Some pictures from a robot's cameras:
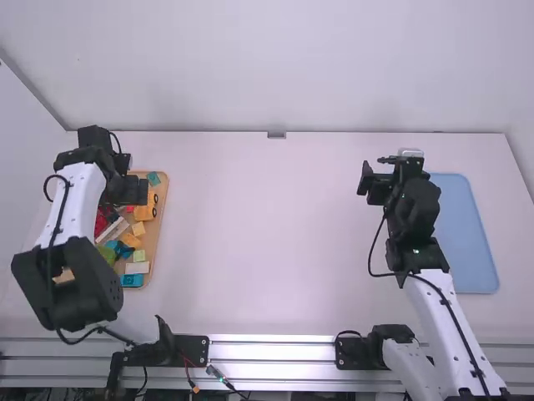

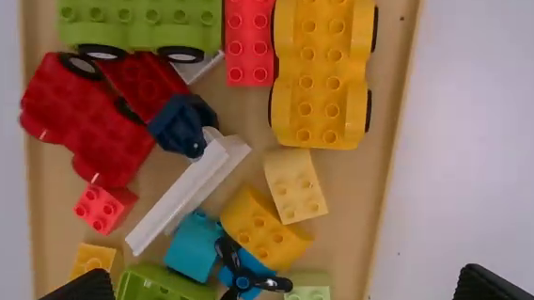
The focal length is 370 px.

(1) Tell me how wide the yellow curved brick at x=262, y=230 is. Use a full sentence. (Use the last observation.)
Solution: A gripper closing on the yellow curved brick at x=262, y=230 needs an opening of about 33 mm.
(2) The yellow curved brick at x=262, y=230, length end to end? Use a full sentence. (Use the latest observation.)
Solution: Judging from the image, the yellow curved brick at x=262, y=230 is about 63 mm long.
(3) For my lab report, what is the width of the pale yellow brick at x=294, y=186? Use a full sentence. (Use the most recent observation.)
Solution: A grasp on the pale yellow brick at x=294, y=186 requires a jaw opening of about 33 mm.
